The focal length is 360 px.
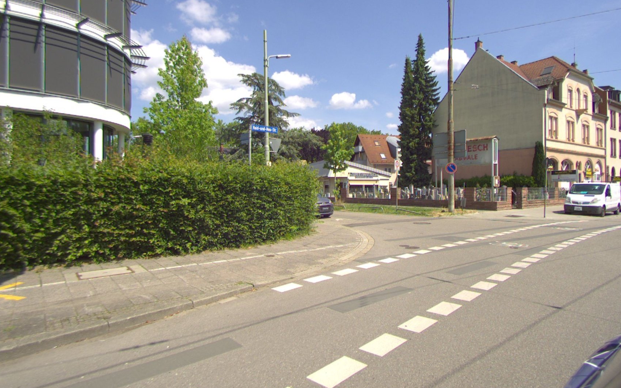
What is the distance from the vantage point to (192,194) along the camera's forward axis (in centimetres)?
778

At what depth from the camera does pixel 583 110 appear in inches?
1497

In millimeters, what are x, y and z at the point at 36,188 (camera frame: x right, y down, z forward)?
(-4757, -90, 6208)

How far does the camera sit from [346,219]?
16613mm

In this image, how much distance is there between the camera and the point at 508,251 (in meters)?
8.38

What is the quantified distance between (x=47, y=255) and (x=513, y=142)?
39.2 m

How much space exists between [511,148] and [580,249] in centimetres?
3137

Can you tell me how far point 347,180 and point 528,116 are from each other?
1827cm

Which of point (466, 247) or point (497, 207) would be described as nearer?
point (466, 247)

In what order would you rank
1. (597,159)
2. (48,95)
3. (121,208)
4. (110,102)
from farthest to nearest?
(597,159) > (110,102) > (48,95) > (121,208)

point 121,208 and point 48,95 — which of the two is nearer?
point 121,208

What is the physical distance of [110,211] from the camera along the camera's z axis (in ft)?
22.6

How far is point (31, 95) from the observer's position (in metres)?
12.5

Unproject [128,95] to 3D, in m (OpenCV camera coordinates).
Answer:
(-8.37, -4.32, 16.34)

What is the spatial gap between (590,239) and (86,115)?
57.5ft

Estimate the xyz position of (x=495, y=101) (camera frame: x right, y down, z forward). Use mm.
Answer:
(19128, -9278, 37472)

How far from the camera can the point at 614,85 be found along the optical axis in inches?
1748

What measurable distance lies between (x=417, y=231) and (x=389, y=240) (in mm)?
2685

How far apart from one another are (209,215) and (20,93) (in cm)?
969

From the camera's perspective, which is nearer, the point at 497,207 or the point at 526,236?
the point at 526,236

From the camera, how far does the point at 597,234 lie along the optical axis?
11457 millimetres

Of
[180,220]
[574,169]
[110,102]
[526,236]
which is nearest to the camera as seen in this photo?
[180,220]

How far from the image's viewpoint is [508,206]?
23.1 metres
